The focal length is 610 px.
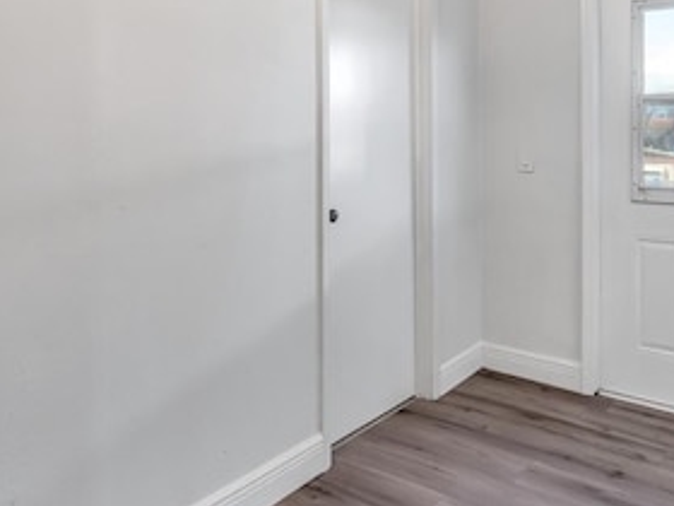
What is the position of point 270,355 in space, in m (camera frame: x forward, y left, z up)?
(2.22, 0.22, -0.33)

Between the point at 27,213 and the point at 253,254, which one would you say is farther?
the point at 253,254

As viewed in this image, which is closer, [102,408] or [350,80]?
[102,408]

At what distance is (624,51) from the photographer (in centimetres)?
281

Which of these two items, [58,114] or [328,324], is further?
[328,324]

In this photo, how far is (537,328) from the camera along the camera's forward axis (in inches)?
129

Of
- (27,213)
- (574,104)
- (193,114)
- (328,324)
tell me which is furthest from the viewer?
(574,104)

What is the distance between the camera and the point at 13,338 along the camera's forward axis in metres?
1.53

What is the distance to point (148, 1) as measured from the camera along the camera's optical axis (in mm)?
1663

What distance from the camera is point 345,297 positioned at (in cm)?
267

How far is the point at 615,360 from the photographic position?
10.2 feet

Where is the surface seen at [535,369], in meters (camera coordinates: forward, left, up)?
(3.30, -1.05, -0.58)

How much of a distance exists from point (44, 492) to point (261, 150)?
3.67ft

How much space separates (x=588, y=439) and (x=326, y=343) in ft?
3.97

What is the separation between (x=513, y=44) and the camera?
10.2 feet

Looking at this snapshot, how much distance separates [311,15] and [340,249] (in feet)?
3.19

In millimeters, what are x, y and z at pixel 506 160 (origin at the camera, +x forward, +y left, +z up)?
(3242, -926, 522)

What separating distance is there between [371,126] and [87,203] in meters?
1.43

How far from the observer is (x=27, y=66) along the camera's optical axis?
4.76ft

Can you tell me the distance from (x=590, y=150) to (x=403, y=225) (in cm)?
101

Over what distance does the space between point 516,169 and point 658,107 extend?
2.48 ft

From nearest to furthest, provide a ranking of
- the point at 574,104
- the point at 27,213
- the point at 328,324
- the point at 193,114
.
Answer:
the point at 27,213, the point at 193,114, the point at 328,324, the point at 574,104

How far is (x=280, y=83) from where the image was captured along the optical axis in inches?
82.6
